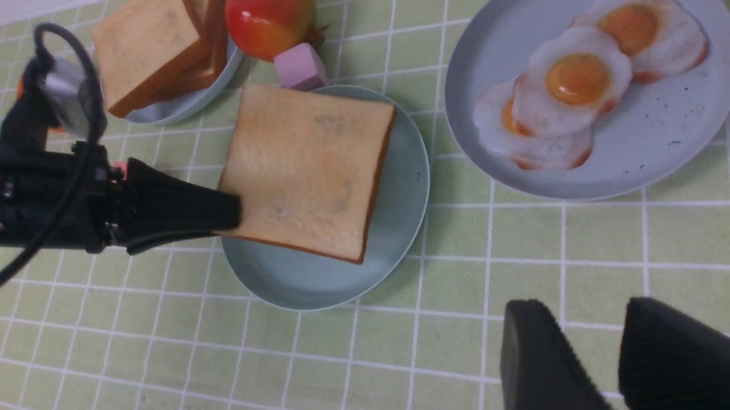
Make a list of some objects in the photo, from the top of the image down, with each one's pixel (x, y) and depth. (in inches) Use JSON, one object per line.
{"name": "fried egg", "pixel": [661, 39], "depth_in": 13.7}
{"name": "pink block", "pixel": [299, 68], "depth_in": 17.1}
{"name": "fried egg", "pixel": [575, 78], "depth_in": 13.7}
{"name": "gray oval plate", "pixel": [179, 109], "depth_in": 20.6}
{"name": "white plate", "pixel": [656, 128], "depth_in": 13.3}
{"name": "fried egg", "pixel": [498, 134], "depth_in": 14.8}
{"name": "gray oval plate", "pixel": [283, 277], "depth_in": 16.3}

